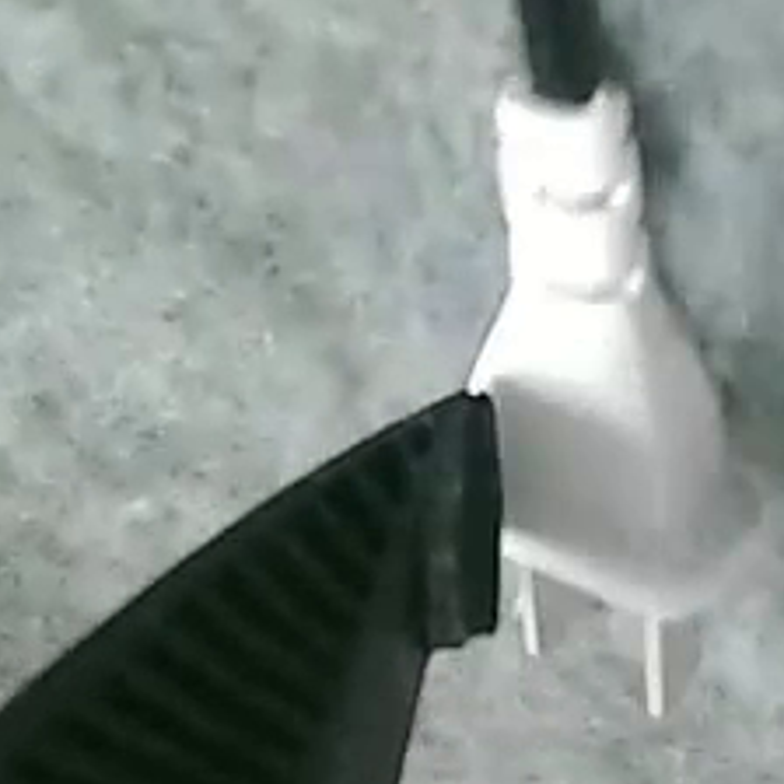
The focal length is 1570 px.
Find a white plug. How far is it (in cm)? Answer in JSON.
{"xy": [631, 509], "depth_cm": 12.6}
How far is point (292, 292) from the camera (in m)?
0.14
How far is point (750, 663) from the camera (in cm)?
14.4
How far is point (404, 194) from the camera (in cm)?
12.3
